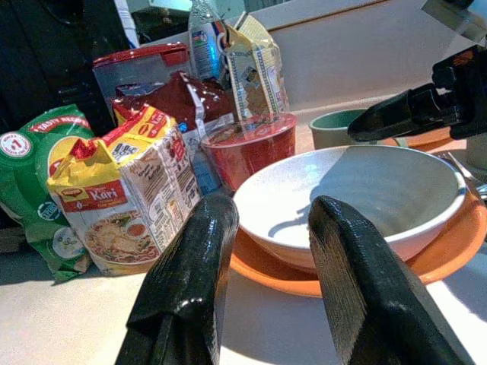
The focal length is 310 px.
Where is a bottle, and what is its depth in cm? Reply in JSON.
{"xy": [201, 38], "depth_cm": 53.0}
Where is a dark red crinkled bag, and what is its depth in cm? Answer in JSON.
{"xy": [171, 95], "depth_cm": 42.0}
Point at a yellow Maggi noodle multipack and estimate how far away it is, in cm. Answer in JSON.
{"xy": [122, 205], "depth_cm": 28.2}
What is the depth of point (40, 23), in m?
0.39
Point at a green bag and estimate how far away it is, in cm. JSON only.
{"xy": [30, 182], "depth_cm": 29.5}
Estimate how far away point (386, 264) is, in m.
0.06
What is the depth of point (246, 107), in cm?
50.9
